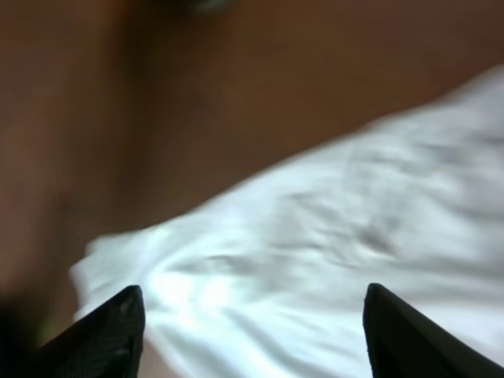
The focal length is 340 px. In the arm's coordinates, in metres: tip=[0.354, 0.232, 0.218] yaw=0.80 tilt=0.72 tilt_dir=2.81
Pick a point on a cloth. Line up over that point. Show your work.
Cloth: pixel (434, 206)
Spot straight below the gripper: (340, 278)
Gap right in the picture: about 0.079 m
Gap up in the picture: about 0.060 m
Picture right, in the arm's axes = (cos(yaw), sin(yaw)) = (cos(0.80), sin(0.80)) = (0.697, 0.717)
Picture up, in the arm's axes = (-sin(yaw), cos(yaw)) = (-0.717, 0.697)
Move = gap right * picture right + gap up * picture up = 0.079 * (0.697, 0.717) + 0.060 * (-0.717, 0.697) = (0.012, 0.098) m
Target = tip + move = (0.354, 0.232) + (0.012, 0.098) = (0.366, 0.330) m
Length of the move = sqrt(0.012^2 + 0.098^2) = 0.099 m
Lined up to begin with (within 0.02 m)? 0.099 >= 0.02, so no
